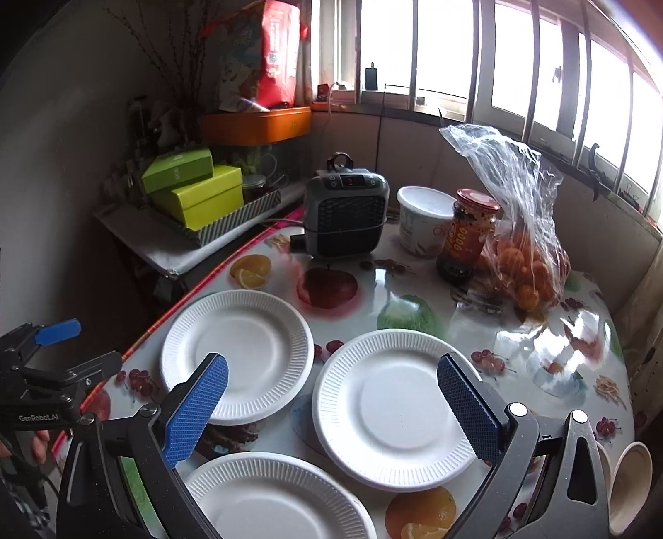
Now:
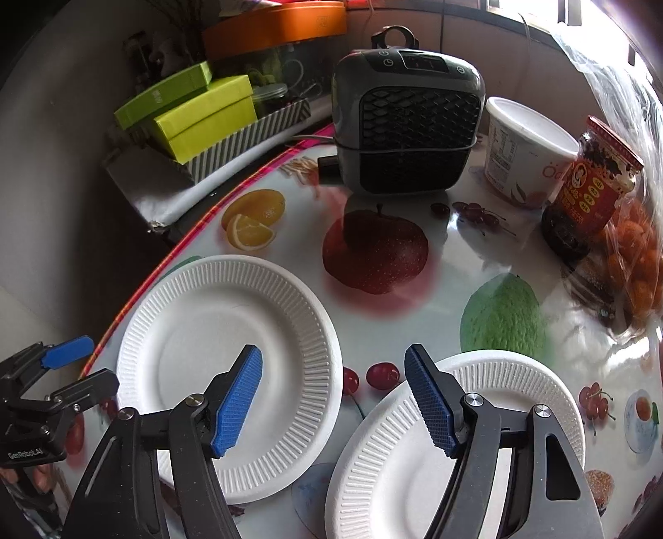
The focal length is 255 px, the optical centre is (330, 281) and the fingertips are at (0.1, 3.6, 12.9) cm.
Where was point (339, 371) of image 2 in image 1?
[311, 346]
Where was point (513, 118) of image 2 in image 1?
[411, 201]
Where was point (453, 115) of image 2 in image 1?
[368, 208]
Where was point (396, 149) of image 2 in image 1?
[338, 231]
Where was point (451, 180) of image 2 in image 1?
[372, 247]
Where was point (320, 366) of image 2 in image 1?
[301, 344]
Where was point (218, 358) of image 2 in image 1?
[239, 346]
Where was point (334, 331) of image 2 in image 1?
[308, 327]
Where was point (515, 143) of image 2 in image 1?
[412, 217]
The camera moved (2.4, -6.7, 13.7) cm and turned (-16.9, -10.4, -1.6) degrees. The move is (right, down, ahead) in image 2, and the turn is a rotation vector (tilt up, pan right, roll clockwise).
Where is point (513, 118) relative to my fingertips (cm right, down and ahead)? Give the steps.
In image 1: (411, 201)
Lens distortion: too large to triangulate
Depth ≈ 15.3 cm
Right of the camera ≈ 16.9 cm
Down from the camera ≈ -15.1 cm
Offset = (right, down, depth) - fingertips = (16.9, -15.1, 15.3) - (0.1, 3.6, 12.9) = (16.8, -18.7, 2.4) cm
Between the fingers? no
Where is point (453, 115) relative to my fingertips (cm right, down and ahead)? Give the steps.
In image 1: (368, 208)
Lens distortion: too large to triangulate
Depth ≈ 13.7 cm
Right of the camera ≈ 8.7 cm
Down from the camera ≈ -11.8 cm
Offset = (right, down, depth) - fingertips = (8.7, -11.8, 13.7) - (0.1, 3.6, 12.9) = (8.6, -15.4, 0.8) cm
Between the fingers? no
